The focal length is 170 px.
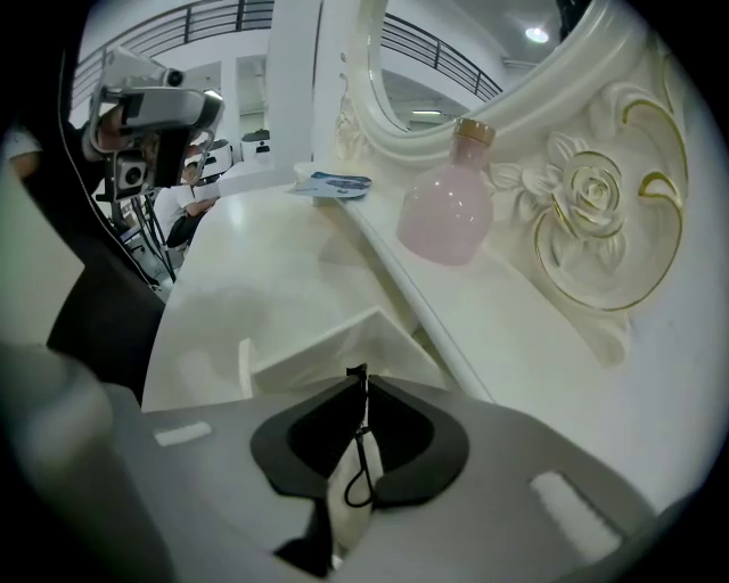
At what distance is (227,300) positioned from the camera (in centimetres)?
19.4

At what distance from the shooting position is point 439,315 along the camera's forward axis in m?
0.099

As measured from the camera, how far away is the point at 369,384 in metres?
0.096

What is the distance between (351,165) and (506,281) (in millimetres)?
420

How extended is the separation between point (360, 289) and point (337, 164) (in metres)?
0.390

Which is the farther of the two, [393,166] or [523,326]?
[393,166]

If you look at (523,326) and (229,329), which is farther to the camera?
(229,329)

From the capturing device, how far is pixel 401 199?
8.77 inches

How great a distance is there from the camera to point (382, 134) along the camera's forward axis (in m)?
0.236

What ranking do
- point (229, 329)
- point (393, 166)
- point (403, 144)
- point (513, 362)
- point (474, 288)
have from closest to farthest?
point (513, 362)
point (474, 288)
point (229, 329)
point (403, 144)
point (393, 166)

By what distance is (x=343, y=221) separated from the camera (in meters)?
0.350

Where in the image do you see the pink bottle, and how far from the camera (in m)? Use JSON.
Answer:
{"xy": [445, 214], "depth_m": 0.114}

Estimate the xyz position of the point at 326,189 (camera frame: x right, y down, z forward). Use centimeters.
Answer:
(-5.6, -14.4, 22.4)

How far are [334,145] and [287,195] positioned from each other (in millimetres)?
203

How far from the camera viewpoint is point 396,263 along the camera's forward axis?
5.13 inches

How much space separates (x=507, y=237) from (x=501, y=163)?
76mm

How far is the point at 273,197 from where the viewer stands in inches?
17.72

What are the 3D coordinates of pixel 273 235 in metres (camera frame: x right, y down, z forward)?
(-0.179, -0.107, 0.304)

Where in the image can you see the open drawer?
(367, 342)
